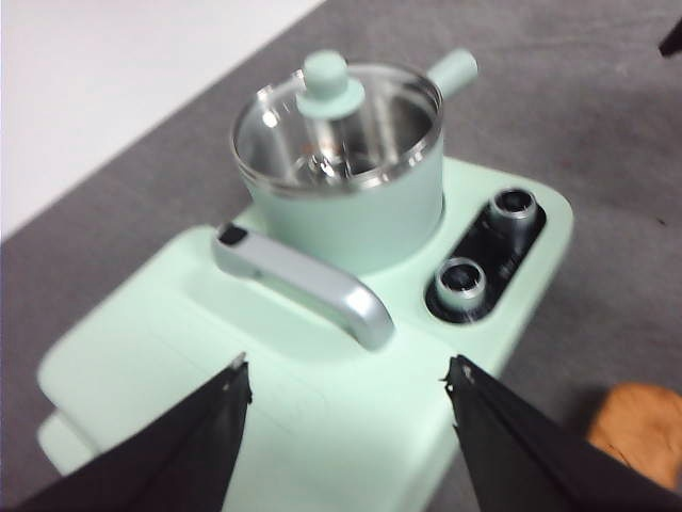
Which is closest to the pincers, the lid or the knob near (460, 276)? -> If you compare the lid and the knob near (460, 276), the one nearest the gripper jaws is the knob.
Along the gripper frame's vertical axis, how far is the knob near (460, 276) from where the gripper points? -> In the gripper's frame, the vertical correction needed to align with the knob near (460, 276) is 0.057 m down.
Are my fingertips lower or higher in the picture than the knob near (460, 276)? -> In the picture, the fingertips appear lower than the knob near (460, 276).
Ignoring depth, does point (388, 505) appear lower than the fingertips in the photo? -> Yes.
